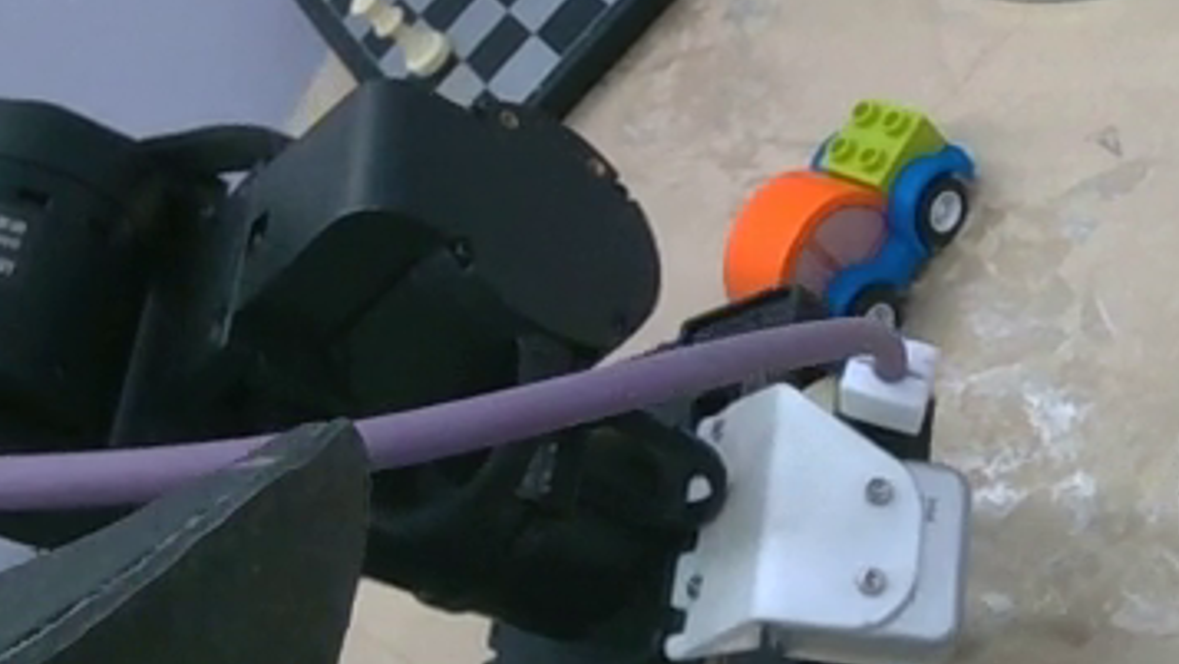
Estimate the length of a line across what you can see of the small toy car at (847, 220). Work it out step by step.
True size ~ 6.1 cm
Endpoints: (779, 176), (922, 270)
Size in pixels = sqrt((922 - 779)**2 + (270 - 176)**2) = 171 px
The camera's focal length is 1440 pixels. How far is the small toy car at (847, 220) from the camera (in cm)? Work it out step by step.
Depth = focal length * true size / size in pixels = 1440 * 6.1 / 171 = 51.4 cm
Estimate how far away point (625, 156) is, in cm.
66.3
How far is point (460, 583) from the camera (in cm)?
33.4
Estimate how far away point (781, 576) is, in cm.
30.1
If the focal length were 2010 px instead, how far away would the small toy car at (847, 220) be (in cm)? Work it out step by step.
Depth = focal length * true size / size in pixels = 2010 * 6.1 / 171 = 71.7 cm
